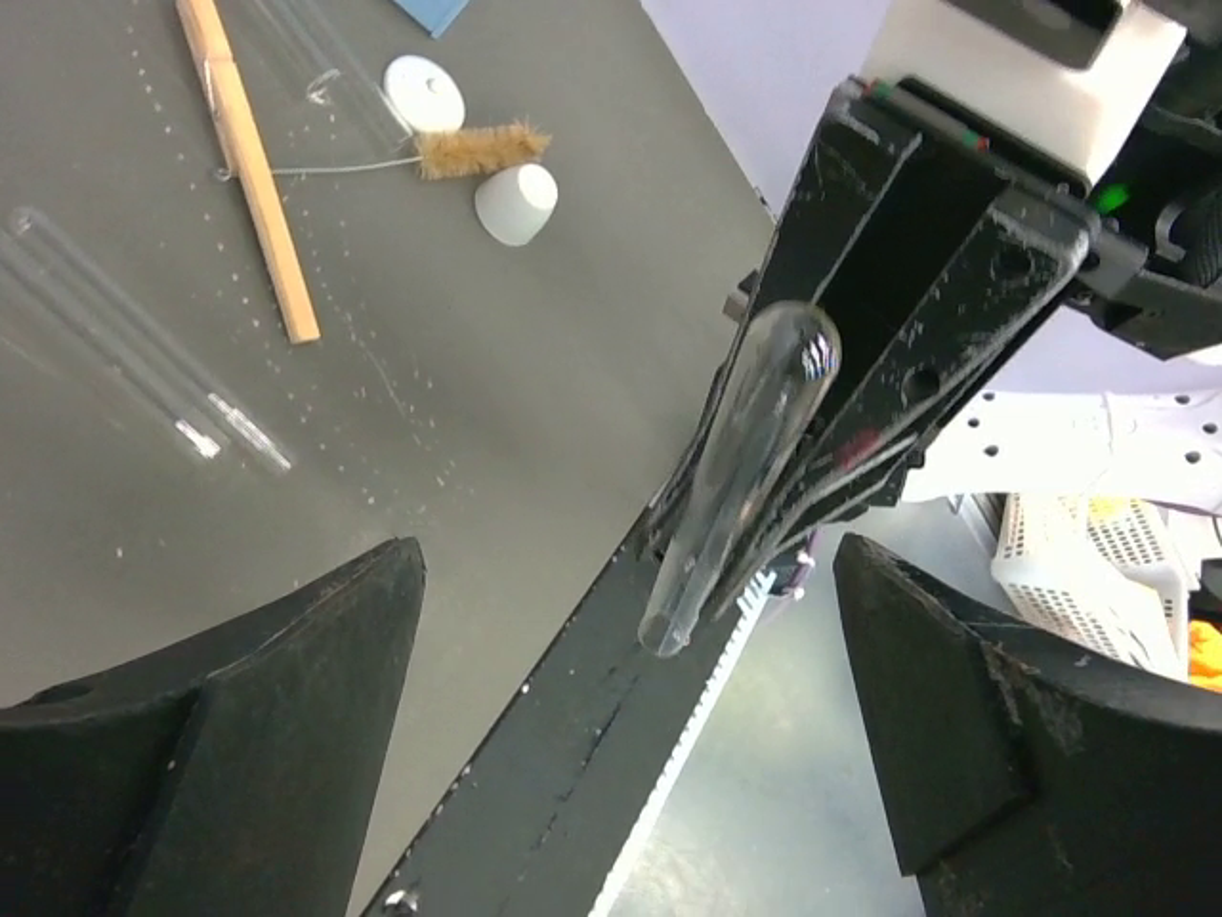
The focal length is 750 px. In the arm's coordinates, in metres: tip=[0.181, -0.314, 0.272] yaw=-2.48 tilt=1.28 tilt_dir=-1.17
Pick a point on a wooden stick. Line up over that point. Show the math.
Wooden stick: at (249, 172)
Where the gripper would land: (262, 633)
Gap right in the picture: about -0.044 m
Gap up in the picture: about 0.212 m
Picture right, in the arm's axes = (cos(yaw), sin(yaw)) = (cos(-2.48), sin(-2.48)) = (-0.789, -0.614)
Picture up, in the arm's axes = (-sin(yaw), cos(yaw)) = (0.614, -0.789)
Move = gap right * picture right + gap up * picture up = -0.044 * (-0.789, -0.614) + 0.212 * (0.614, -0.789) = (0.165, -0.140) m
New position = tip + move = (0.181, -0.314) + (0.165, -0.140) = (0.346, -0.454) m
Length of the move = sqrt(0.165^2 + (-0.140)^2) = 0.216 m
Lined up to begin with (within 0.02 m)? 0.216 >= 0.02, so no
